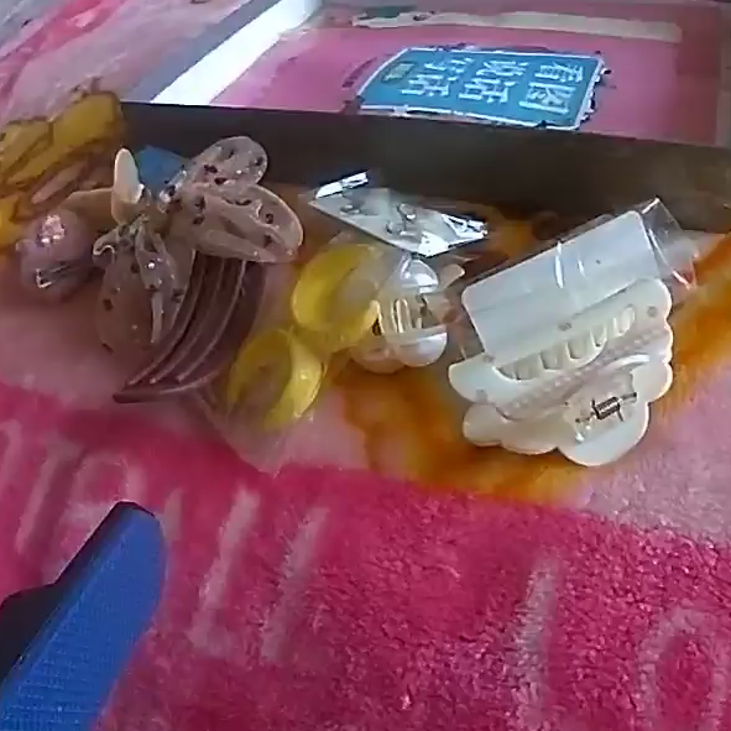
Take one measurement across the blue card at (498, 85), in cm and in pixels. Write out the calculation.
Actual span ≈ 12.4 cm
Endpoints: (370, 77), (592, 92)
Span in pixels = √((592 − 370)² + (92 − 77)²) = 223 px
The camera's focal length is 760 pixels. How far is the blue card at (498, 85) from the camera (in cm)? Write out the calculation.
Depth = focal length × actual span ÷ span in pixels = 760 × 12.4 ÷ 223 = 42.3 cm
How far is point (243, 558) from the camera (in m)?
0.21
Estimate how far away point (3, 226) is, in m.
0.34
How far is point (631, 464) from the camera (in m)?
0.22
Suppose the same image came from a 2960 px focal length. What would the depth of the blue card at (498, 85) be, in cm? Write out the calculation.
Depth = focal length × actual span ÷ span in pixels = 2960 × 12.4 ÷ 223 = 164.6 cm
